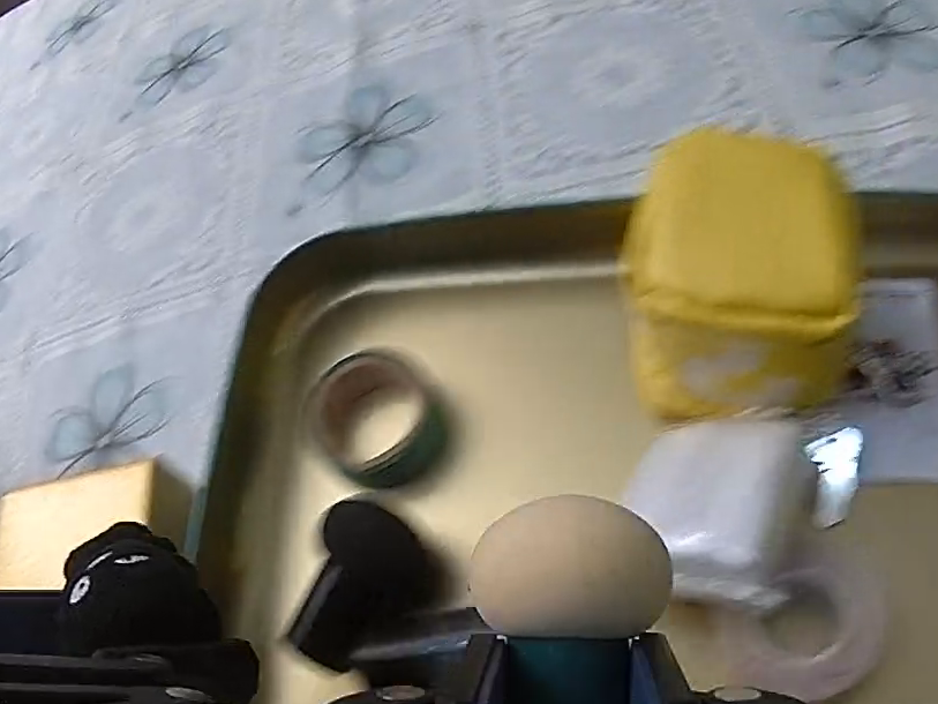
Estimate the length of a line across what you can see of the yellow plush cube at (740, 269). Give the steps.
Real span ≈ 6.7 cm
Edge pixels: (625, 281), (860, 258)
Span in the image = √((860 - 625)² + (281 - 258)²) = 236 px
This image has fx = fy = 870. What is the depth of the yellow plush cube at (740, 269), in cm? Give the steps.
Distance from the camera = focal length × real span / span in the image = 870 × 6.7 / 236 = 24.7 cm
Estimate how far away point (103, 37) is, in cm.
51.2
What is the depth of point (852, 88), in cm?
34.7
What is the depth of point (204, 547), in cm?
27.4
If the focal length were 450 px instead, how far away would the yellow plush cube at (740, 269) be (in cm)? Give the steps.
Distance from the camera = focal length × real span / span in the image = 450 × 6.7 / 236 = 12.8 cm
